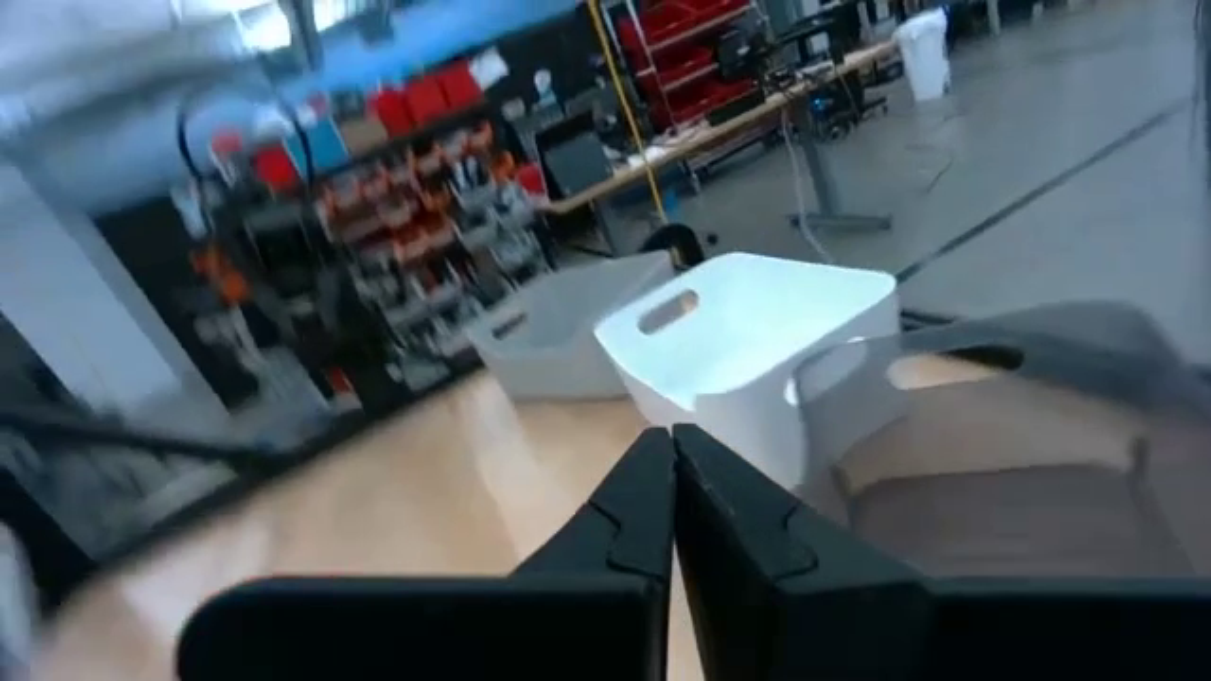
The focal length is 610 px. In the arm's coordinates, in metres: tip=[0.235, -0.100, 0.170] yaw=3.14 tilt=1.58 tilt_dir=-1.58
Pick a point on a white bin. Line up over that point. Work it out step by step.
White bin: pixel (708, 341)
Spot straight below the gripper: below the image
Error right in the image: about 0.017 m
Error up in the image: about 0.387 m
Image right, in the arm's axes = (cos(yaw), sin(yaw)) = (cos(3.14), sin(3.14)) = (-1.000, 0.002)
Image up, in the arm's axes = (-sin(yaw), cos(yaw)) = (-0.002, -1.000)
Move = error right * image right + error up * image up = 0.017 * (-1.000, 0.002) + 0.387 * (-0.002, -1.000) = (-0.018, -0.387) m
Target = tip + move = (0.235, -0.100) + (-0.018, -0.387) = (0.217, -0.487) m
Distance to move = sqrt((-0.018)^2 + (-0.387)^2) = 0.387 m
Lined up before the move (within 0.02 m)? 0.387 >= 0.02, so no
